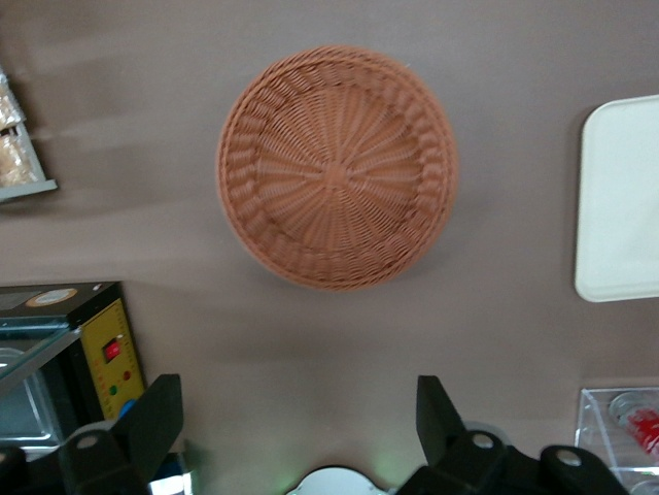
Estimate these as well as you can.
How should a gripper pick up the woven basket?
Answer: Pinch its rim gently.
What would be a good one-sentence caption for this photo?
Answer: A robot gripper's view of a tabletop with a round woven basket, a white tray and a black and yellow machine.
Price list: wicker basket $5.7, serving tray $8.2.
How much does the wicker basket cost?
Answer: $5.7
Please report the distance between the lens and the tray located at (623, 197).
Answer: The z-distance from the camera to the tray located at (623, 197) is 52 centimetres.
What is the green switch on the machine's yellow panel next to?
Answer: The switch is red, not green.
